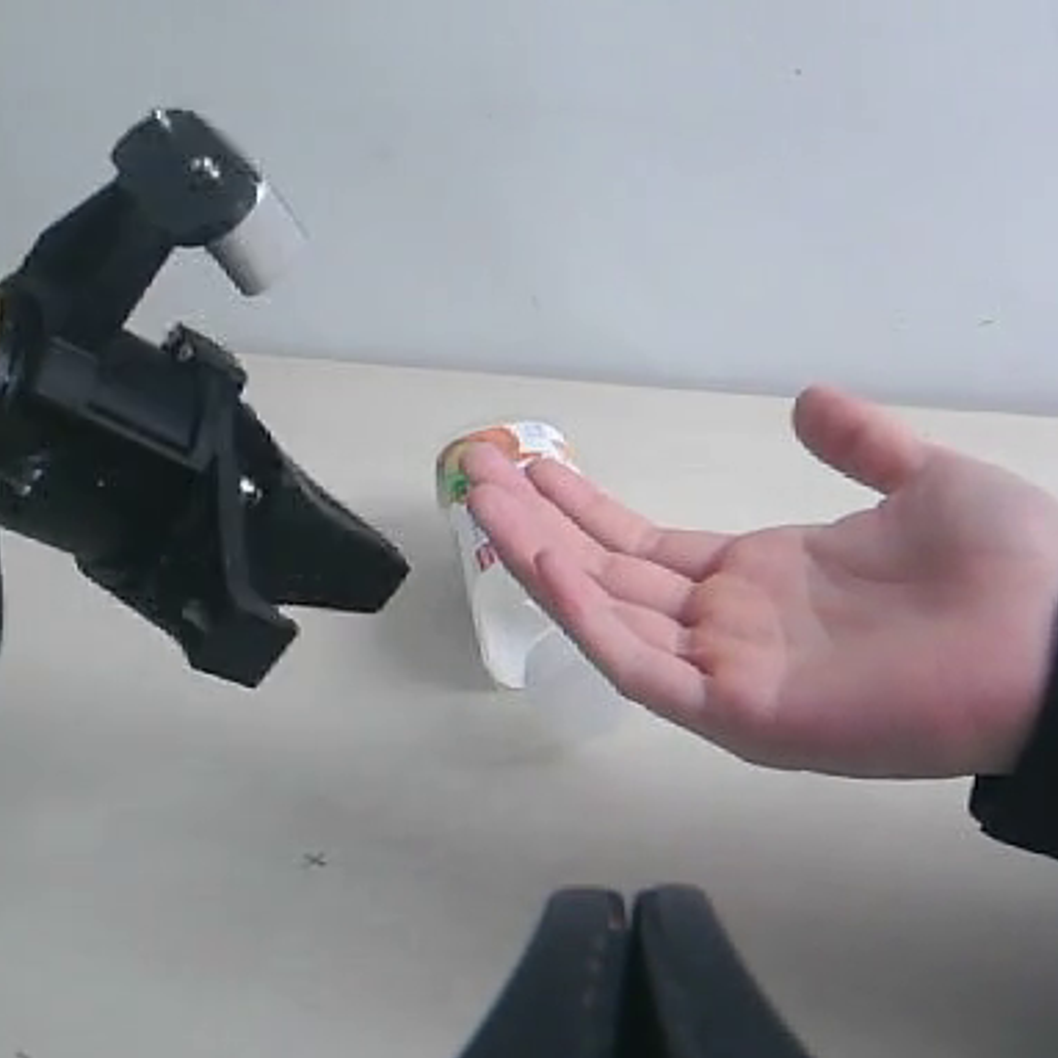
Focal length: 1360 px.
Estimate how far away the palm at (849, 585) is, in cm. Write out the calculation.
True span ≈ 13.7 cm
Edge pixels: (497, 545), (1054, 609)
Span in the image = √((1054 - 497)² + (609 - 545)²) = 561 px
Depth = focal length · true span / span in the image = 1360 · 13.7 / 561 = 33.2 cm
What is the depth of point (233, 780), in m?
0.523
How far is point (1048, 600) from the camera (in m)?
0.307
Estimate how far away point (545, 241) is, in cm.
77.0
